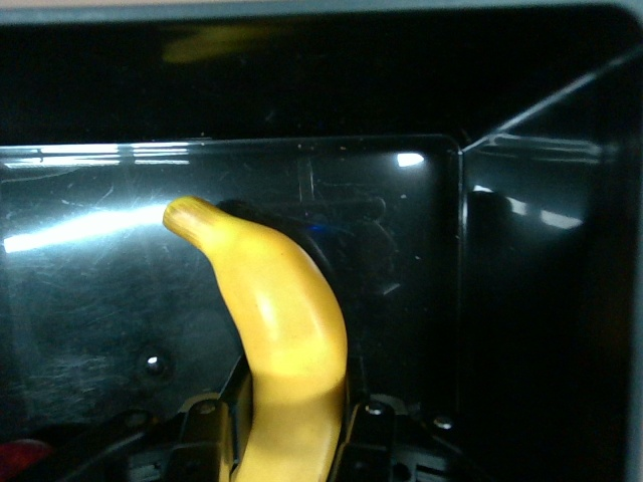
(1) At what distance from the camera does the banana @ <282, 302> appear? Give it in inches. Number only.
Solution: 5.3
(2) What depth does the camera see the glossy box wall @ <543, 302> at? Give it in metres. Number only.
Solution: 0.129
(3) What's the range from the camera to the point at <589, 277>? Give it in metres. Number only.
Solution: 0.108
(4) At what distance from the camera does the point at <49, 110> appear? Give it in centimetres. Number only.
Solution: 13.7
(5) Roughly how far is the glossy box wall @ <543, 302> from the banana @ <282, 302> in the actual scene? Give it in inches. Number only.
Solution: 3.4
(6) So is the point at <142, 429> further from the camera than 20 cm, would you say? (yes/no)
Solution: no
